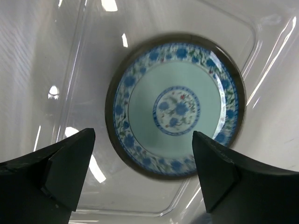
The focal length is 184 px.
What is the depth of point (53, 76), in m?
0.175
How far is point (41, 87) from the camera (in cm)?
17.7
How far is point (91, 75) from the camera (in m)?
0.182
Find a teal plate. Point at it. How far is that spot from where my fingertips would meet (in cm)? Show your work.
Where the fingertips would meet: at (142, 134), depth ≈ 14.9 cm
Teal plate: at (175, 107), depth ≈ 19.8 cm
Ahead = object depth − fingertip depth = 19.8 − 14.9 = 4.9 cm
Right of the fingertips ≈ 3.4 cm
Down from the fingertips ≈ -2.4 cm
Distance = √(ahead² + right² + down²) = √(4.9² + 3.4² + (-2.4)²) = 6.4 cm
